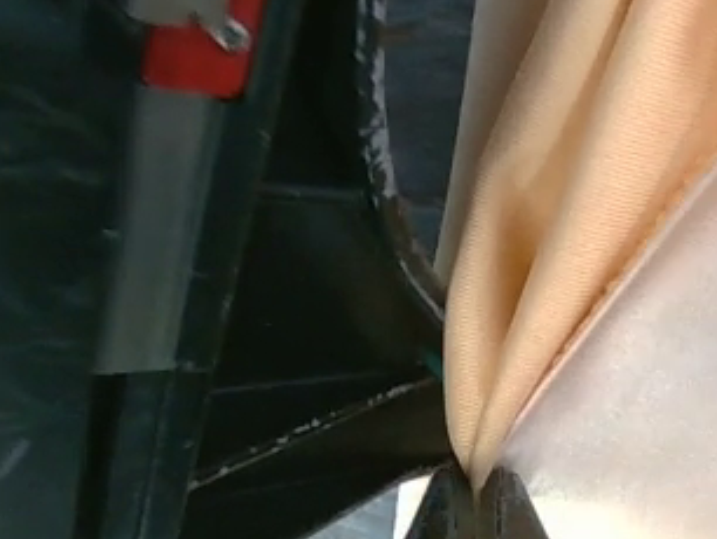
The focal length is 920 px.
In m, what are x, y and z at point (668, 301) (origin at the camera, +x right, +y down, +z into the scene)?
(0.047, 0.005, 0.135)

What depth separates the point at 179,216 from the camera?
0.082 metres

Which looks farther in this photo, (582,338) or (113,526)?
(582,338)

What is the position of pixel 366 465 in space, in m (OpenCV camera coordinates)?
(0.001, 0.032, 0.151)

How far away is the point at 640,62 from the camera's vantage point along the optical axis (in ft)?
0.410

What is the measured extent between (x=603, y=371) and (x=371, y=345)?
0.119ft

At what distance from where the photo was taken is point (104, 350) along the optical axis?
86mm

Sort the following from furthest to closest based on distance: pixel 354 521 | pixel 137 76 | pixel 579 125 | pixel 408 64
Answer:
pixel 354 521 > pixel 408 64 > pixel 579 125 > pixel 137 76

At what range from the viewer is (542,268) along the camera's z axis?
135 mm

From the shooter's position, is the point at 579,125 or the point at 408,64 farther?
the point at 408,64

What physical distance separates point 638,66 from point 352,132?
0.049 m

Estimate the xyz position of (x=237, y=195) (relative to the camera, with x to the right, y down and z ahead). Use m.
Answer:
(-0.010, -0.006, 0.084)

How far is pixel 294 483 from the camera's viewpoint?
0.471ft

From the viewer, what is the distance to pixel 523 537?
107 millimetres

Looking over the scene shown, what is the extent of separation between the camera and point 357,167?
0.103 meters

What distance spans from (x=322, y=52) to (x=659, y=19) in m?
0.056

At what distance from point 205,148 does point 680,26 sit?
0.076m

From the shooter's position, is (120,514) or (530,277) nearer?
(120,514)

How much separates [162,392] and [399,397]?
5.3cm

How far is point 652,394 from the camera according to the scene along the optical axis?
0.461ft

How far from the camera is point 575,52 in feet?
0.424

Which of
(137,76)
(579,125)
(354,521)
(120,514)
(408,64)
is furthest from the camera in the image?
(354,521)

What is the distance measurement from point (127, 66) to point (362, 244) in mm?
52
